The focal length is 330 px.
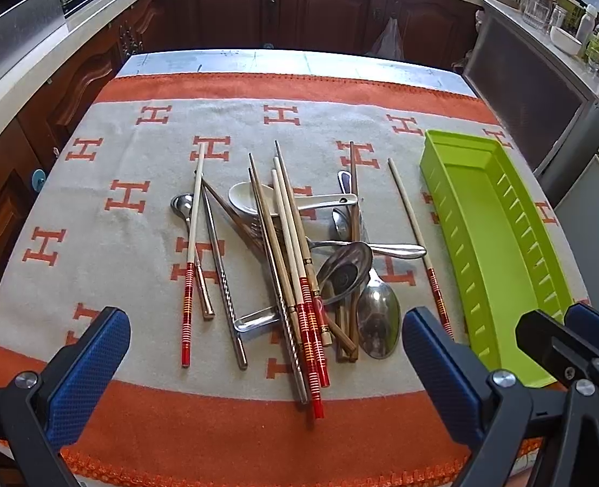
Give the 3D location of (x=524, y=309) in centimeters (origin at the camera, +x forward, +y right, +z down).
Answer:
(28.3, 23.4, 7.4)

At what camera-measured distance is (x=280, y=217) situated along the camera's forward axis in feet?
0.995

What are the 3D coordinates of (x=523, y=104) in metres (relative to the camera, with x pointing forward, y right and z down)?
(0.750, 0.670, -0.378)

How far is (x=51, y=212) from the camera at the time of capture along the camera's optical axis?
29.2 cm

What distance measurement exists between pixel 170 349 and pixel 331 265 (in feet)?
0.491

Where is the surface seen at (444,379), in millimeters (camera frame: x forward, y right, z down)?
(85, 43, 40)

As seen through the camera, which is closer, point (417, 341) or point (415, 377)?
point (417, 341)

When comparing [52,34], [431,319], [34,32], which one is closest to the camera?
[431,319]

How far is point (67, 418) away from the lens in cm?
6.3

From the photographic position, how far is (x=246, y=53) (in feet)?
1.689

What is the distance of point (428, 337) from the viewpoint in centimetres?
9.8

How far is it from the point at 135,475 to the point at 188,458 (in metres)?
0.045

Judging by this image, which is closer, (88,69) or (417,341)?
(417,341)

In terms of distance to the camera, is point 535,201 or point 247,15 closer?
point 535,201

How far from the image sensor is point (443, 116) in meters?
0.456

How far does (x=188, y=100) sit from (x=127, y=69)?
0.189 metres

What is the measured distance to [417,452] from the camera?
21.1 centimetres

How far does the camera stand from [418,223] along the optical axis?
33.0cm

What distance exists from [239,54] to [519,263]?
53.7cm

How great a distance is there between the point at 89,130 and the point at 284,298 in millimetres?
352

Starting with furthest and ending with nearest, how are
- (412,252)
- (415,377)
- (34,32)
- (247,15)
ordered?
(247,15) > (34,32) > (412,252) > (415,377)

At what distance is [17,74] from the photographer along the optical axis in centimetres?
29.3

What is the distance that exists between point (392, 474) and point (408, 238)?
0.219 m
